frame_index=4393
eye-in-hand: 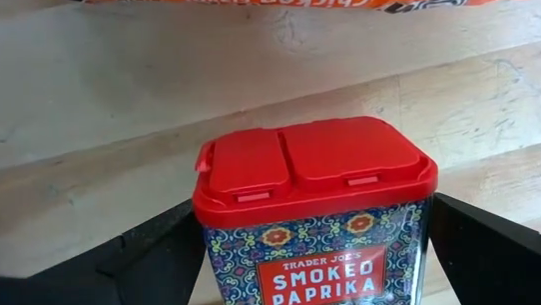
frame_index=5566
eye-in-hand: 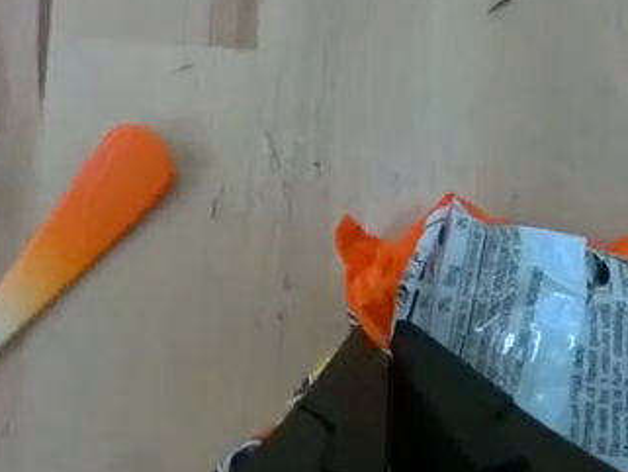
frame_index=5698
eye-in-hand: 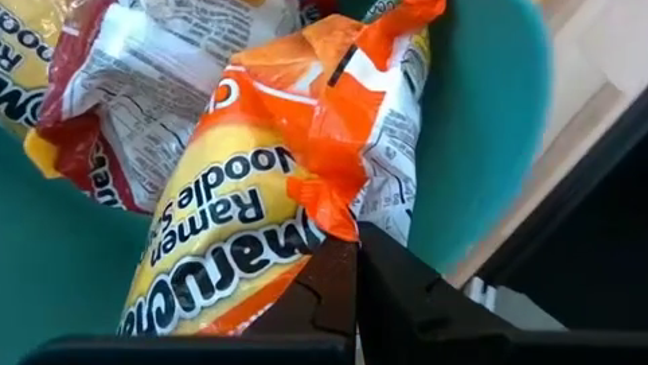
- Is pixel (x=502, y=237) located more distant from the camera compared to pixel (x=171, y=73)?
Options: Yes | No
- Yes
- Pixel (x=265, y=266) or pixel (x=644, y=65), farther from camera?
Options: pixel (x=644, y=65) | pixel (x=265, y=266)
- pixel (x=644, y=65)
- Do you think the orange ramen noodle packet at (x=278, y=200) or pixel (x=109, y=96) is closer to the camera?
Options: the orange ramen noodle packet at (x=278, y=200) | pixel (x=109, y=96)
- the orange ramen noodle packet at (x=278, y=200)
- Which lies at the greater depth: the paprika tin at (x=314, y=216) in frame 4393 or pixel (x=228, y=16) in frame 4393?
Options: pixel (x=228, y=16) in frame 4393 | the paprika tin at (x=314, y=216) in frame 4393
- pixel (x=228, y=16) in frame 4393
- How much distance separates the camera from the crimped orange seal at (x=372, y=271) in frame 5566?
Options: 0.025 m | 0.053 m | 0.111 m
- 0.111 m
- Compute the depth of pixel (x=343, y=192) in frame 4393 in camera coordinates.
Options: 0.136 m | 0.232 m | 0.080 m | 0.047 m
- 0.080 m
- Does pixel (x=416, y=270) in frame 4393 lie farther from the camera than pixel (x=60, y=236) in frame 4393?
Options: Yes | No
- No
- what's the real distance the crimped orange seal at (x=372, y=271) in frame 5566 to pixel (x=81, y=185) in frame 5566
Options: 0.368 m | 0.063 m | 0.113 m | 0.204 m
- 0.063 m
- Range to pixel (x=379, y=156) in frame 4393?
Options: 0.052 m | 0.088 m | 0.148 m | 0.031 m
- 0.088 m
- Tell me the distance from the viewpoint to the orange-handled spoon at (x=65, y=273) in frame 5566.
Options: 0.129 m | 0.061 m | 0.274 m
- 0.129 m
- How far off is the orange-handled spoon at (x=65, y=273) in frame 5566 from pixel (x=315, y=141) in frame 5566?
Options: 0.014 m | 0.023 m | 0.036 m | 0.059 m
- 0.059 m
